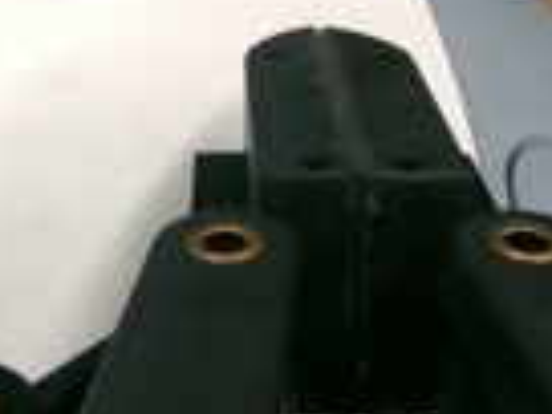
- Next: the spot at pixel (371, 257) or the spot at pixel (537, 407), which is closer to the camera?
= spot at pixel (537, 407)
- How much distance lies between the spot at pixel (432, 314) and the spot at pixel (549, 347), point to point, in inches? A rough figure will do.
= 1
- is the spot at pixel (432, 314) behind the spot at pixel (241, 391) depth-wise
Yes or no?
= Yes.
